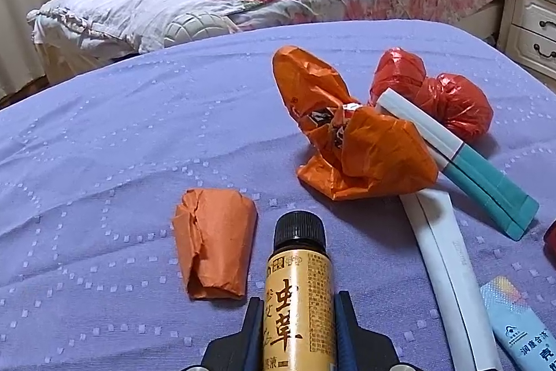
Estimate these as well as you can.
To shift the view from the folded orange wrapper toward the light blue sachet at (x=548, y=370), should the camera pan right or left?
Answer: Right
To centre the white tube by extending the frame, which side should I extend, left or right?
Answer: Right
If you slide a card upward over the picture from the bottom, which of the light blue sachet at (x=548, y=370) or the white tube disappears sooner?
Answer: The light blue sachet
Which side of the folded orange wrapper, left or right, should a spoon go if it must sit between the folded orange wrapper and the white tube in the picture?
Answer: Right
